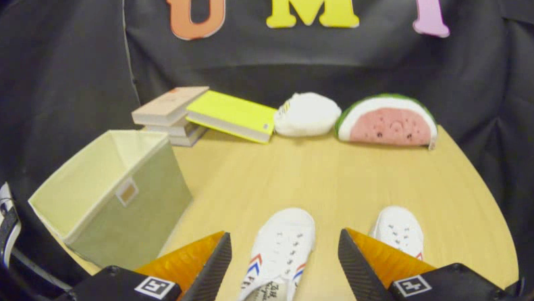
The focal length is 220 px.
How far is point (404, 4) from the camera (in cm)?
55.6
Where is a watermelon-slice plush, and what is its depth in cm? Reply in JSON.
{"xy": [385, 120], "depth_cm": 52.5}
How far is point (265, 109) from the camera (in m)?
0.694
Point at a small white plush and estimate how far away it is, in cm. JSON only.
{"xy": [308, 114], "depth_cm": 58.9}
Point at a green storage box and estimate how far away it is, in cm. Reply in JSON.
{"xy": [109, 202], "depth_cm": 19.7}
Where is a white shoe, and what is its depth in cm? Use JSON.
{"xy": [283, 245], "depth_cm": 25.5}
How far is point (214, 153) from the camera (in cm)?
56.9
